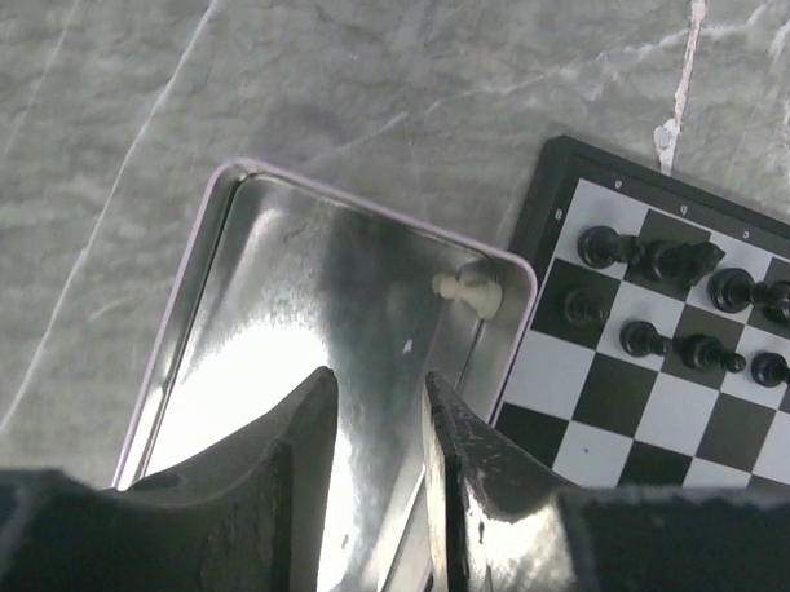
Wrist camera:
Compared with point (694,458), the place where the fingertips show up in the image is higher.
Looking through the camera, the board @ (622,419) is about 9.5 inches away.
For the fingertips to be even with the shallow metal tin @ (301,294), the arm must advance 2.8 inches.
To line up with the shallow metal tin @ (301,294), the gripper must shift left.
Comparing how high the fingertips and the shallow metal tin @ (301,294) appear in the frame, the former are lower.
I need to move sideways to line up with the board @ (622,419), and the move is 4.0 inches to the right.
